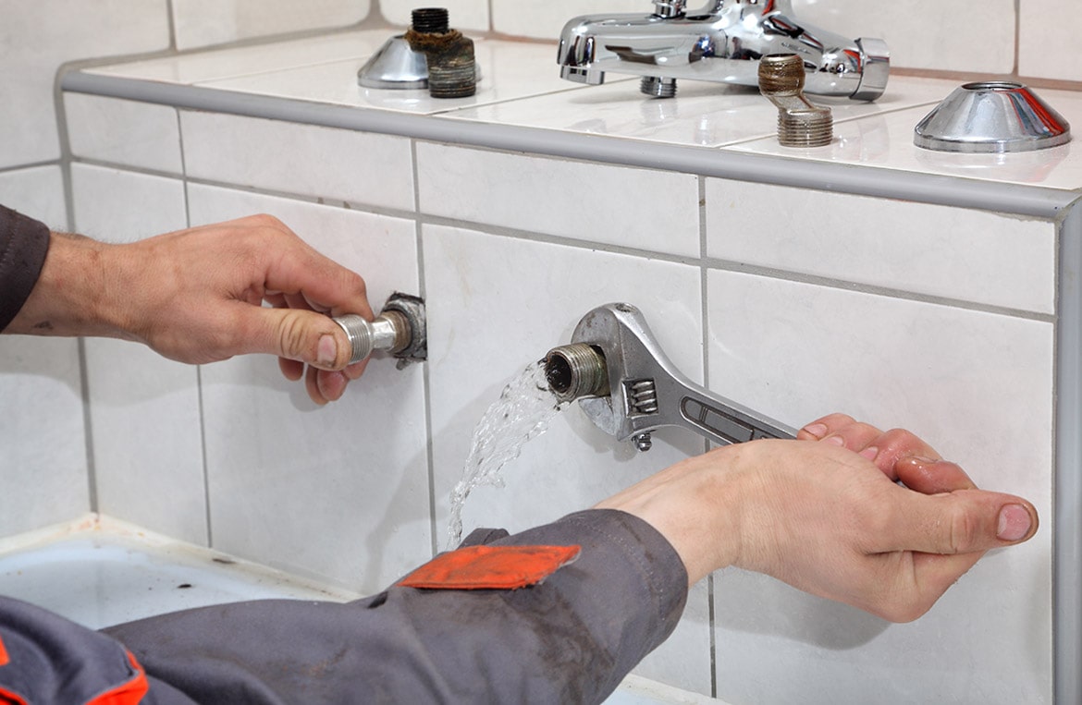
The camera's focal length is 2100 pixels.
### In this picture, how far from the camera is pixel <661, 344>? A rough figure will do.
1017mm

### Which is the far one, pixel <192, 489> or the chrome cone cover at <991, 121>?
pixel <192, 489>

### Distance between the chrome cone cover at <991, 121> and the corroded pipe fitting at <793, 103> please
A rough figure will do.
93mm

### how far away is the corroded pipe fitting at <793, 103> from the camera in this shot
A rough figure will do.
987mm

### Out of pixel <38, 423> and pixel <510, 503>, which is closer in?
pixel <510, 503>

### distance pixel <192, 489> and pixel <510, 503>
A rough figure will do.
267mm

